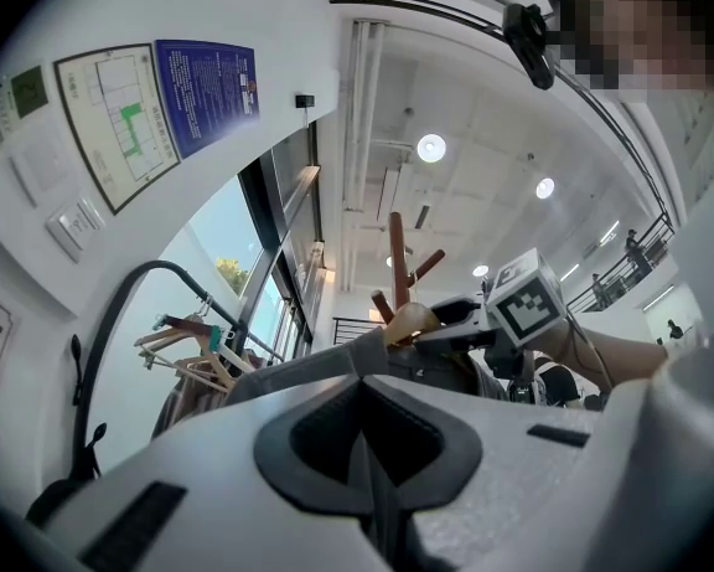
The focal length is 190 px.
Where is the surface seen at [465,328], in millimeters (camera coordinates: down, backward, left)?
(53, -211, -135)

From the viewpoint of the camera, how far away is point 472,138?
2741 millimetres

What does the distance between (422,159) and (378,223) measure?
1.837 m

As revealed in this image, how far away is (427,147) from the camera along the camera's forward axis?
2798mm

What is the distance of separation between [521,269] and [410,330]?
154mm

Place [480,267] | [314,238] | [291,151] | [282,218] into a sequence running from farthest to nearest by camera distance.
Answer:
[480,267]
[314,238]
[291,151]
[282,218]

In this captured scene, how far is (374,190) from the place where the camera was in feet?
12.649

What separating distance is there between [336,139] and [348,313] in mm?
4207

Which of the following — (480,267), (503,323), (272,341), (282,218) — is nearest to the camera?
(503,323)

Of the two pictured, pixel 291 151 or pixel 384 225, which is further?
pixel 384 225

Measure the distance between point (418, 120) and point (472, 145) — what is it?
1216 mm

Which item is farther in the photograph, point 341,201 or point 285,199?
point 341,201

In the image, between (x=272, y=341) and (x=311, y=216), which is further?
(x=311, y=216)

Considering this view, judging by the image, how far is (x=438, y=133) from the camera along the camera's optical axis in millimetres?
2825

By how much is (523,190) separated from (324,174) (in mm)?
4596

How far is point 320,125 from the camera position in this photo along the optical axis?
2.297 m

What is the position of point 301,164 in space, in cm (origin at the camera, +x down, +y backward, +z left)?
(-192.4, -260.3, 87.8)

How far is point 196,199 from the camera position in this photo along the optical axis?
0.392 metres

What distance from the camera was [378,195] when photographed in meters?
3.943

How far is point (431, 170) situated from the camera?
11.168 ft

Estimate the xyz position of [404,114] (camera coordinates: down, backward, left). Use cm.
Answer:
(-312.2, -264.1, -85.4)

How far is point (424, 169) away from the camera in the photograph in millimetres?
3398

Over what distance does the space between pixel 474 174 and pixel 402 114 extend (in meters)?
1.989
